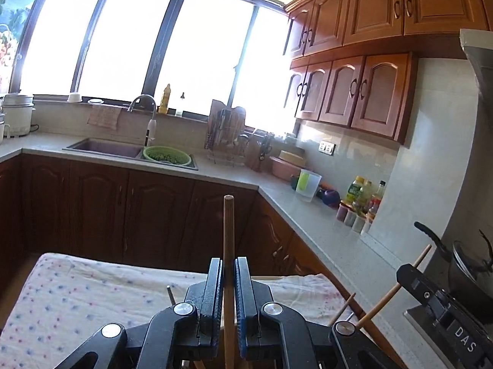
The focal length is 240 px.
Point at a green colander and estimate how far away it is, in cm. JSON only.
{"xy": [155, 153], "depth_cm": 135.9}
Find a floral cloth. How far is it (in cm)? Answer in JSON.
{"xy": [69, 297], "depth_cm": 36.0}
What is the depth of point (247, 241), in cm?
133.2
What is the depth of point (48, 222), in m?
1.131
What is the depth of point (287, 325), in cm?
7.1
